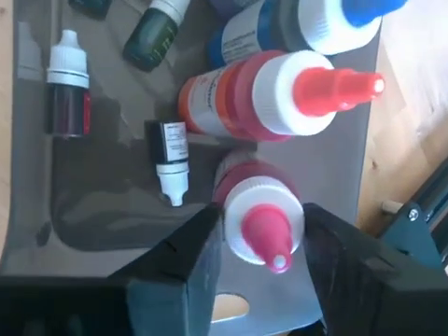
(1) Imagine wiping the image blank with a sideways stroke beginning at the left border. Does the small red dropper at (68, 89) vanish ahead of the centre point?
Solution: yes
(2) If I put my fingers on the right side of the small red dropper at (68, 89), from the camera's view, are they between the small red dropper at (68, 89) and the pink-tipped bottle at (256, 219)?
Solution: yes
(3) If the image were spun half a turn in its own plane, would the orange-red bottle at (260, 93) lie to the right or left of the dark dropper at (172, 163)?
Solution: left
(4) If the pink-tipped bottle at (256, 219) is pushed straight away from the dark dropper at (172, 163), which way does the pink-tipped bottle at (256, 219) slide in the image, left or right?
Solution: right
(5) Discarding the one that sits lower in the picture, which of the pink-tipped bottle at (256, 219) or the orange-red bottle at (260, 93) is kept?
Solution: the orange-red bottle
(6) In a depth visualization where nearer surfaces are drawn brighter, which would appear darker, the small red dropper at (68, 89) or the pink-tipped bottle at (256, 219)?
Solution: the small red dropper
